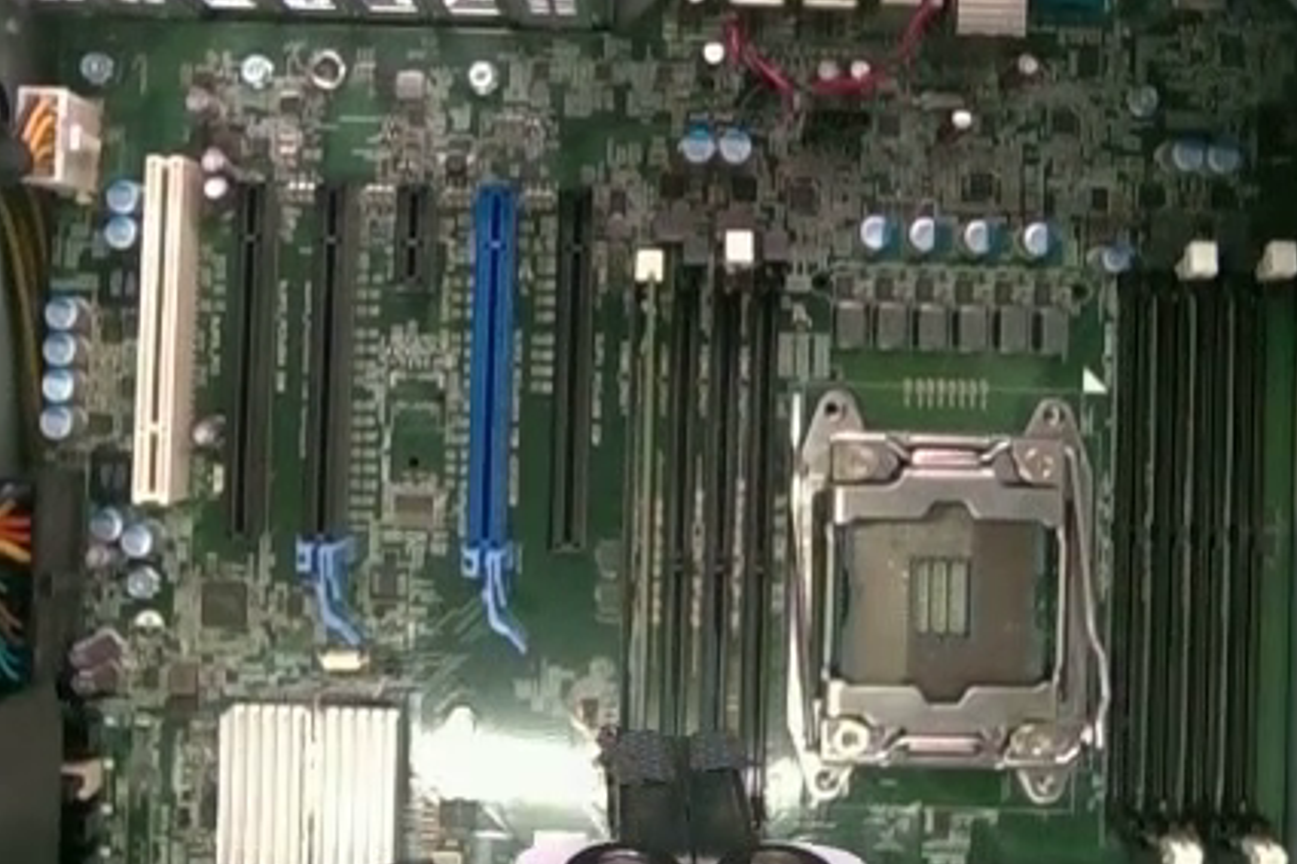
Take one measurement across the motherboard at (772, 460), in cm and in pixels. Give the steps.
Physical span ≈ 31.4 cm
Edges: (80, 462), (1289, 459)
Span in pixels = sqrt((1289 - 80)^2 + (462 - 459)^2) = 1209 px
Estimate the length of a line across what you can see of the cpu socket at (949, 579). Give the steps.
Physical span ≈ 8.4 cm
Edges: (947, 763), (952, 433)
Span in pixels = sqrt((952 - 947)^2 + (763 - 433)^2) = 330 px
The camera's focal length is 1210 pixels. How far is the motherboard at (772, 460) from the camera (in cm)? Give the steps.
Depth = focal length * physical span / span in pixels = 1210 * 31.4 / 1209 = 31.4 cm
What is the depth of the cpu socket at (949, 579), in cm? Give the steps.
Depth = focal length * physical span / span in pixels = 1210 * 8.4 / 330 = 30.8 cm
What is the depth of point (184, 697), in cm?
30.9
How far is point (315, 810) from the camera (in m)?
0.300
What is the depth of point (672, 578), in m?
0.309
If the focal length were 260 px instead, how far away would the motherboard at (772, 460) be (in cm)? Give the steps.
Depth = focal length * physical span / span in pixels = 260 * 31.4 / 1209 = 6.8 cm
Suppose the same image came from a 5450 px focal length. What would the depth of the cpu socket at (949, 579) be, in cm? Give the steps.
Depth = focal length * physical span / span in pixels = 5450 * 8.4 / 330 = 138.7 cm
